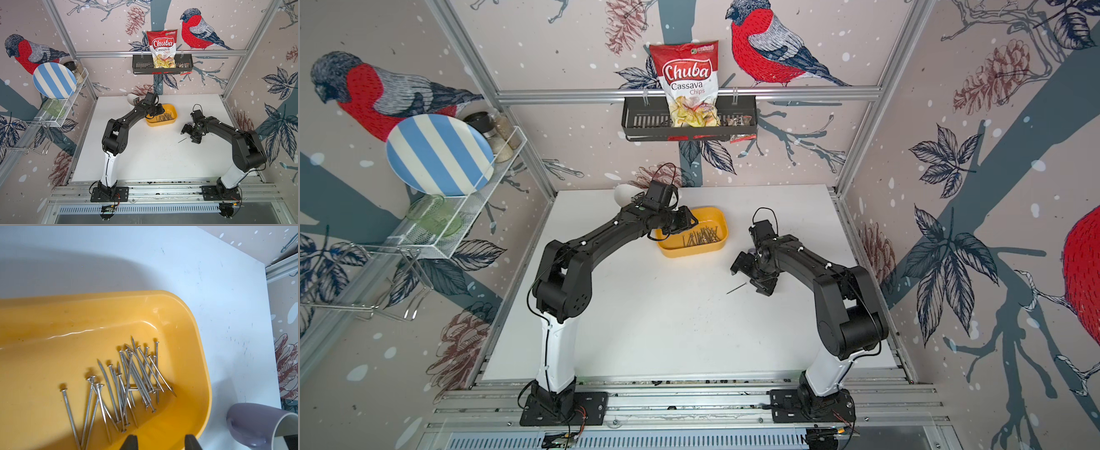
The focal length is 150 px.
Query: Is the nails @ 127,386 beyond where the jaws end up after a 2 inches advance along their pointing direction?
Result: Yes
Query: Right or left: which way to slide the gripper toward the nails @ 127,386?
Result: left
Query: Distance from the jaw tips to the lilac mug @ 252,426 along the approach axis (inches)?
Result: 4.8
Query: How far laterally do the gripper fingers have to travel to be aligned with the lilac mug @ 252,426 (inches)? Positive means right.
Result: 6.0
